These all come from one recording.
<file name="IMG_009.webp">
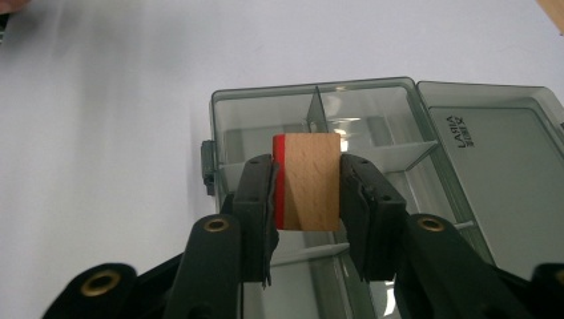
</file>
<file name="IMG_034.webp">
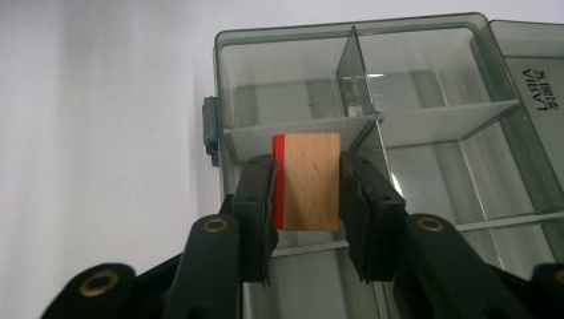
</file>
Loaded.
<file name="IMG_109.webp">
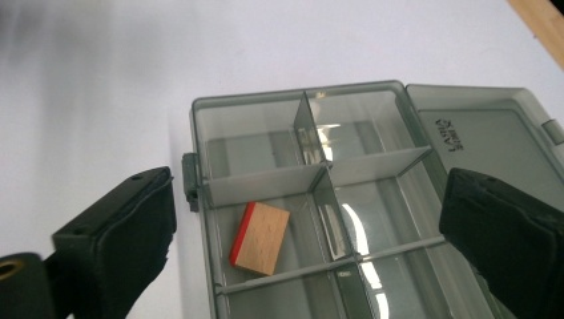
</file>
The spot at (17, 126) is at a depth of 181 mm.
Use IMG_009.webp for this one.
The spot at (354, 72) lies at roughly 242 mm from the camera.
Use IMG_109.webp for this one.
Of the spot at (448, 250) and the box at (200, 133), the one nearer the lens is the box at (200, 133).
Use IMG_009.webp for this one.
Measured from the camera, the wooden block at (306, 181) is 87 mm away.
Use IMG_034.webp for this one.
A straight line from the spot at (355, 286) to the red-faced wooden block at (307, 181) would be 78 mm long.
